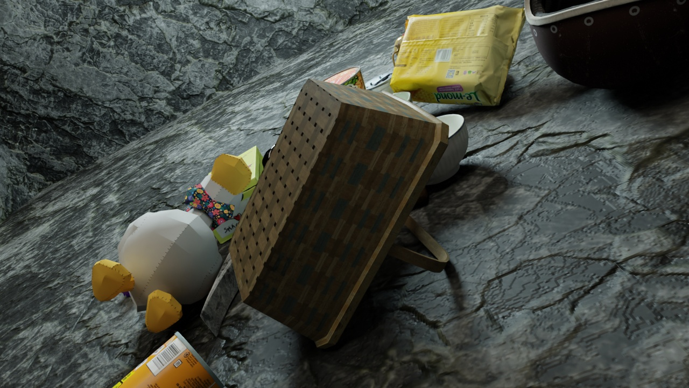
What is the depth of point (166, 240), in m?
0.640
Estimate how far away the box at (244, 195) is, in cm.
93.6
